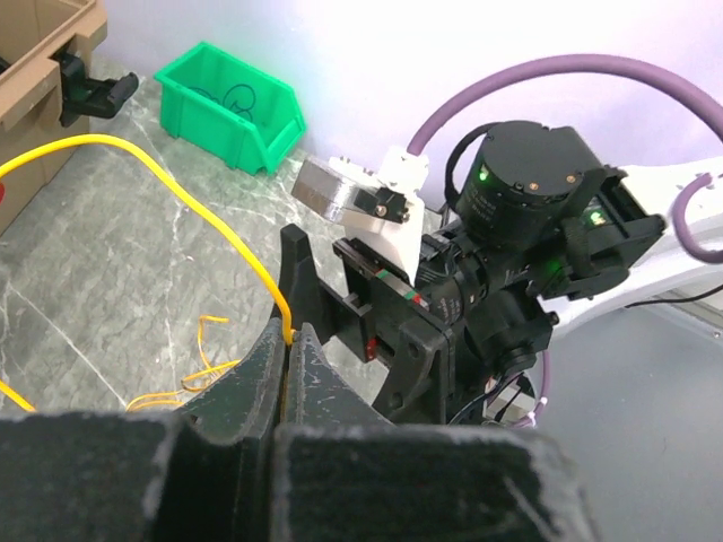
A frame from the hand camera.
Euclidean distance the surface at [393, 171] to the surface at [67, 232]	419 millimeters
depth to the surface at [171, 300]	498 millimeters
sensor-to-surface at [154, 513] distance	31 millimeters
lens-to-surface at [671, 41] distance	550 millimeters
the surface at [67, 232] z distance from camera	496 millimeters
